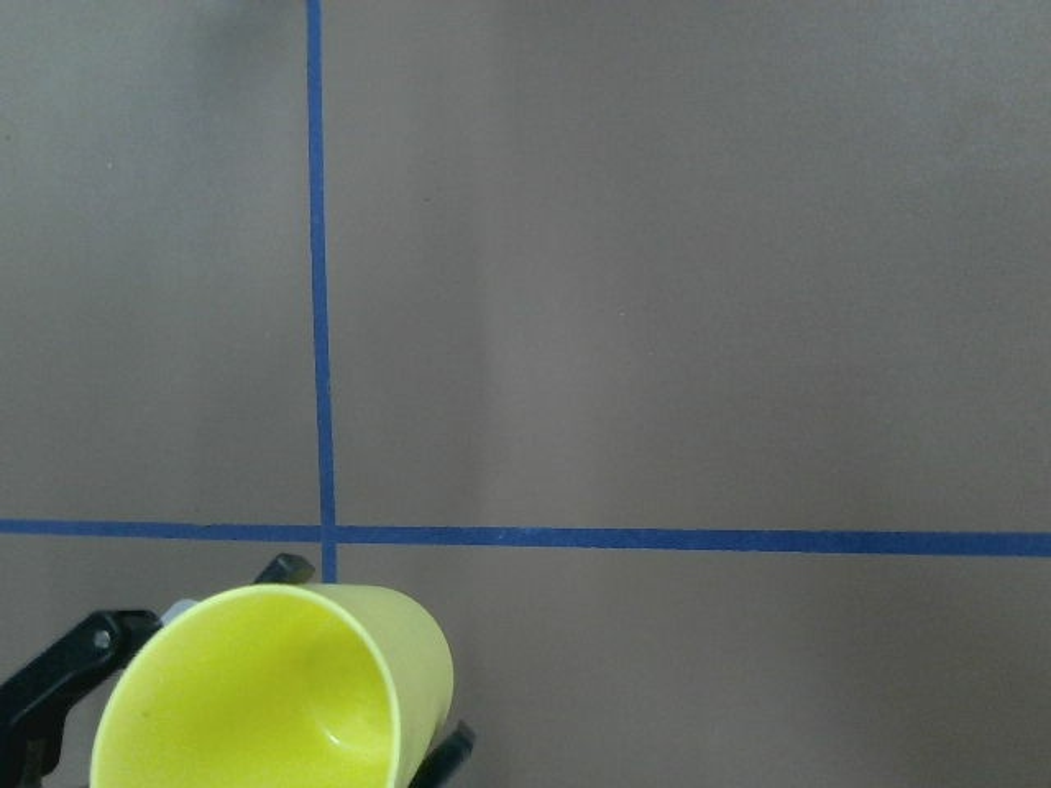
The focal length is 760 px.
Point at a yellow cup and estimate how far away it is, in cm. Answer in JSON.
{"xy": [275, 685], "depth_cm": 23.7}
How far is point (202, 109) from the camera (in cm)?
48.8
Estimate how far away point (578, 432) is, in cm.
39.0
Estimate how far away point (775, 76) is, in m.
0.361
